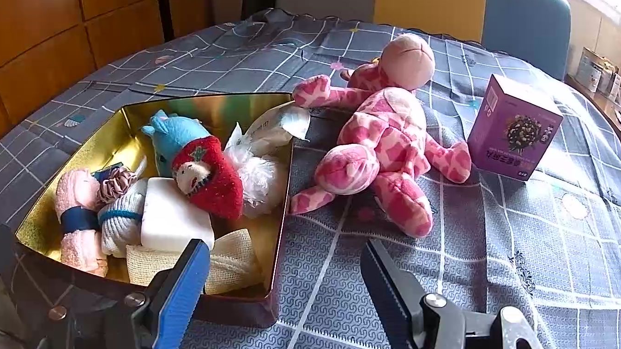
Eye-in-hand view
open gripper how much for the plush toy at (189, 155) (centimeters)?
About 5.6cm across.
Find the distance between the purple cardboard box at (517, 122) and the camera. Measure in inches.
10.0in, roughly.
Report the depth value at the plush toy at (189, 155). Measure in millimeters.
Estimated at 252mm.
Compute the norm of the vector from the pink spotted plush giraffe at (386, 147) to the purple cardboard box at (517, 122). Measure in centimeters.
Best guess: 19.2cm.
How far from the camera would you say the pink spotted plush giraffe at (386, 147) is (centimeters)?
That's 24.9cm.
